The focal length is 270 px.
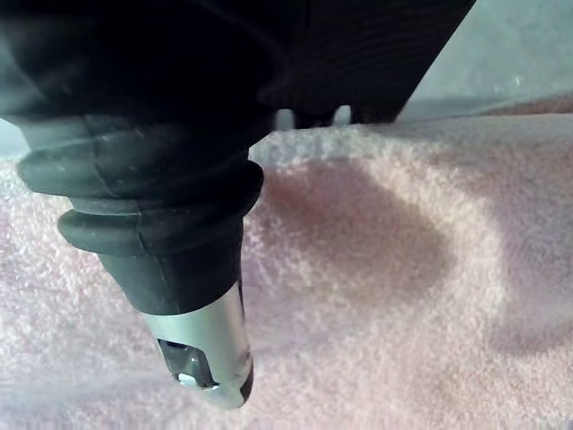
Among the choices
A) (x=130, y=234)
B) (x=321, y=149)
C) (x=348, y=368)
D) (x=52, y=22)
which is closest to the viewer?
(x=52, y=22)

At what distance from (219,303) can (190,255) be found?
1.7 centimetres

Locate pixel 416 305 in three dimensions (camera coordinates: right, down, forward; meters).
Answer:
(0.074, 0.043, 0.147)

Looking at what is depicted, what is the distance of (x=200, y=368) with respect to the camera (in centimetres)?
7.1

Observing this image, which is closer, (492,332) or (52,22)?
(52,22)

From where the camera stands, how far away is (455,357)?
0.158 meters

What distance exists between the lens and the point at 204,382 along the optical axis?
73mm

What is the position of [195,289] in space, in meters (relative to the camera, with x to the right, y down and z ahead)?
(-0.019, 0.014, 0.061)

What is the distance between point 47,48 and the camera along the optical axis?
0.106 feet

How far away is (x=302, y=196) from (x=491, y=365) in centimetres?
16.3

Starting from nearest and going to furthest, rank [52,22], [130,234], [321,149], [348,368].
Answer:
[52,22]
[130,234]
[321,149]
[348,368]

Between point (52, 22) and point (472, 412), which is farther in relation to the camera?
point (472, 412)

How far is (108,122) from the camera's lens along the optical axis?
0.136 ft

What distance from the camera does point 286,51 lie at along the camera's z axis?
4.9 centimetres

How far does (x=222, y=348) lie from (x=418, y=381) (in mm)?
140

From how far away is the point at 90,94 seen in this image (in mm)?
37

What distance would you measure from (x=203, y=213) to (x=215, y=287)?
2.0cm

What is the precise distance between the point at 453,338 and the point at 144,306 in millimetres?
166

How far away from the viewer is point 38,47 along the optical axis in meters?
0.032

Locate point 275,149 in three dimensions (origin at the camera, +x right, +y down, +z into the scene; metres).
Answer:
(-0.002, -0.029, 0.103)

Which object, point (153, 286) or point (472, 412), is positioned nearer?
point (153, 286)

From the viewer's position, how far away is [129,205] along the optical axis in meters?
0.051
